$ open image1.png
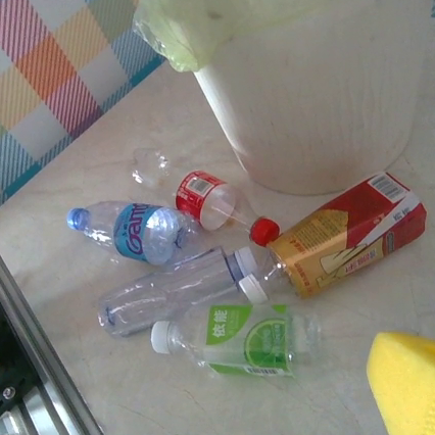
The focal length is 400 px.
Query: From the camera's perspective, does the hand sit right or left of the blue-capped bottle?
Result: right
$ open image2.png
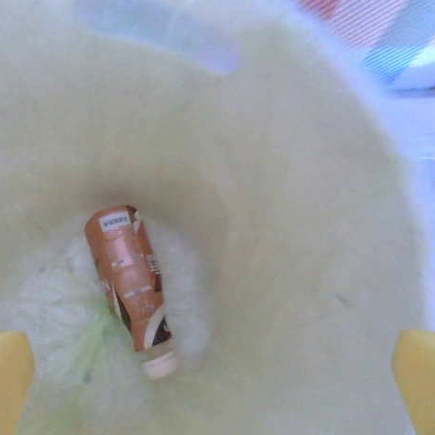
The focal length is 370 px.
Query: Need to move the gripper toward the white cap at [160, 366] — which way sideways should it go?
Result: left
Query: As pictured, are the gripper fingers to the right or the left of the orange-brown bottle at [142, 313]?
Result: right
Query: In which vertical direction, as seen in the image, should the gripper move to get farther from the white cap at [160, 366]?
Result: up
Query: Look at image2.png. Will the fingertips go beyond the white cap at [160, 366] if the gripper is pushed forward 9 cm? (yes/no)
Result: no
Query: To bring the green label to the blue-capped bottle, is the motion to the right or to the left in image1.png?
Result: left
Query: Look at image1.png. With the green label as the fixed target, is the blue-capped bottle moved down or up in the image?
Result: down
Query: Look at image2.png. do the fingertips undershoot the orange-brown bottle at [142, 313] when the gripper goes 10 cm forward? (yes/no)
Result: yes
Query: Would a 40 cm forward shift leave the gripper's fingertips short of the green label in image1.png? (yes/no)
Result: no
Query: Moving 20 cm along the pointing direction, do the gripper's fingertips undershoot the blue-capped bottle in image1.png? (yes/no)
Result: yes
